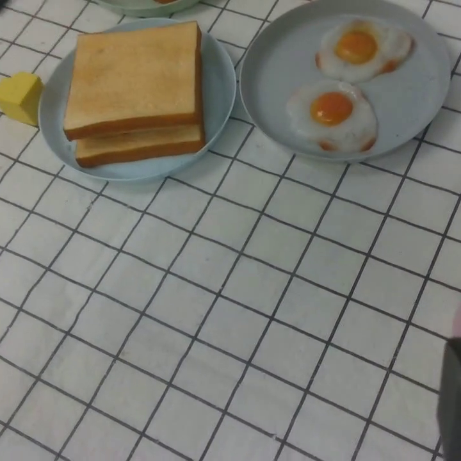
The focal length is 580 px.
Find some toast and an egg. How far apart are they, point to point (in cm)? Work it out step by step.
Toast: pixel (136, 88), depth ≈ 51.2 cm
Egg: pixel (366, 47), depth ≈ 54.4 cm
Gap across the image ≈ 21.4 cm
Depth gap = 54.4 - 51.2 = 3.2 cm
Straight-line distance = sqrt(gap across the image^2 + depth gap^2) = sqrt(21.4^2 + 3.2^2) = 21.6 cm
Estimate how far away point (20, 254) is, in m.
0.505
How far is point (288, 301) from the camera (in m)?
0.456
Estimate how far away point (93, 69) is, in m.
0.531
